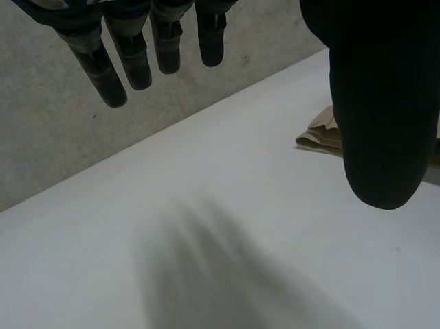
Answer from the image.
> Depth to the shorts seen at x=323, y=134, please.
31.0 cm
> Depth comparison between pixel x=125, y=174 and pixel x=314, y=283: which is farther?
pixel x=125, y=174
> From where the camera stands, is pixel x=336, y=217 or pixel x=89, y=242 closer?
pixel x=336, y=217
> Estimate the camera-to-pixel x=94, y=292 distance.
24.3 cm
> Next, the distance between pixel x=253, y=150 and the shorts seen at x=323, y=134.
10.1 cm
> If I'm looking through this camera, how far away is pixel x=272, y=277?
19.2 cm
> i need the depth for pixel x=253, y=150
38.0 cm
